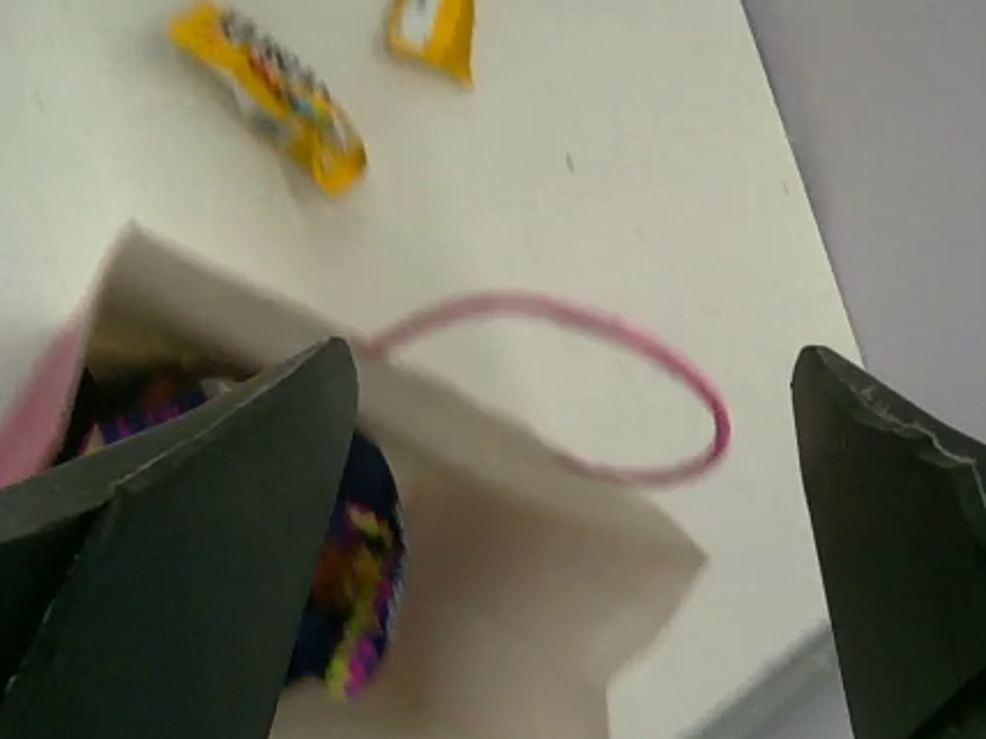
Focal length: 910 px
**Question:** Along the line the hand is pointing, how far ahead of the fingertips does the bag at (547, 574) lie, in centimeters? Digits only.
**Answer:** 4.2

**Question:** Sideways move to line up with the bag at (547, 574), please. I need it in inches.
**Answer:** left: 0.7

